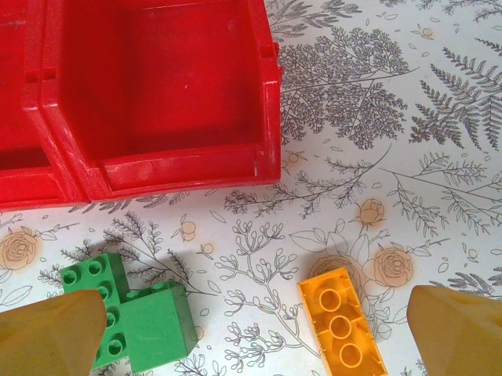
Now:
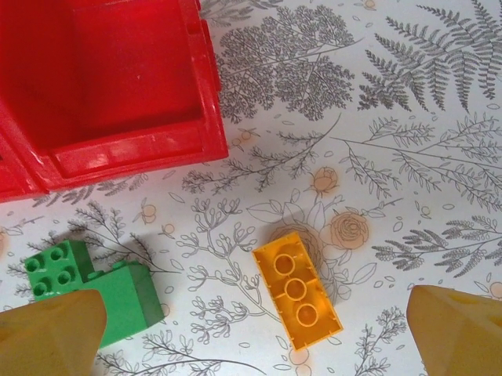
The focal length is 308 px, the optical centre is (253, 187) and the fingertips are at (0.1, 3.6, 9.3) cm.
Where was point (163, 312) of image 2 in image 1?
[197, 335]
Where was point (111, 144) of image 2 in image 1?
[163, 160]
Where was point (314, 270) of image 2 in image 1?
[360, 309]
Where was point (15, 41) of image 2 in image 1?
[74, 44]
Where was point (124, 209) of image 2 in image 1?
[162, 223]
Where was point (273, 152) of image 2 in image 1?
[320, 178]
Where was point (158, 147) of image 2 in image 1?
[209, 167]
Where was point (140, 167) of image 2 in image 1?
[189, 185]
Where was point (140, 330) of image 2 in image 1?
[180, 357]
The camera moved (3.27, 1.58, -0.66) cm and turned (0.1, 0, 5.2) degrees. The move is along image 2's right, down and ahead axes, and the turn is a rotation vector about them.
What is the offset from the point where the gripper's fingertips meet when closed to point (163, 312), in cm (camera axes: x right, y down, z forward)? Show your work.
In image 1: (197, 335)
Lens distortion: small
Corrected for the turn = (197, 335) rotated by (-0.1, 0, -5.2) degrees = (211, 340)
Disparity in x = 211 - 163 = 48 px
Pixels from centre = 211 - 253 = -42 px
Depth = (focal length * move right - pixels from centre * move ahead) / disparity = (308 * 3.27 - (-42) * (-0.66)) / 48 = (1007.16 - 27.72) / 48 = 979.44 / 48 = 20.4 cm
Right of the camera = (x - centre x) * depth / focal length = (163 - 253) * 20.4 / 308 = -6.0 cm
Down from the camera = (y - centre y) * depth / focal length = (312 - 187) * 20.4 / 308 = 8.3 cm
Offset = (right, down, depth) - fingertips = (-6.0, 8.3, 20.4) - (0.1, 3.6, 9.3) = (-6.1, 4.7, 11.1) cm
Is that point where the fingertips would close? no
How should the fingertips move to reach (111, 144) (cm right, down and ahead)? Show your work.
In image 1: (163, 160)
Lens distortion: small
Corrected for the turn = (163, 160) rotated by (-0.1, 0, -5.2) degrees = (161, 169)
Disparity in x = 161 - 111 = 50 px
Pixels from centre = 161 - 253 = -92 px
Depth = (focal length * move right - pixels from centre * move ahead) / disparity = (308 * 3.27 - (-92) * (-0.66)) / 50 = (1007.16 - 60.72) / 50 = 946.44 / 50 = 18.9 cm
Right of the camera = (x - centre x) * depth / focal length = (111 - 253) * 18.9 / 308 = -8.7 cm
Down from the camera = (y - centre y) * depth / focal length = (144 - 187) * 18.9 / 308 = -2.6 cm
Offset = (right, down, depth) - fingertips = (-8.7, -2.6, 18.9) - (0.1, 3.6, 9.3) = (-8.8, -6.2, 9.6) cm
Is that point where the fingertips would close? no
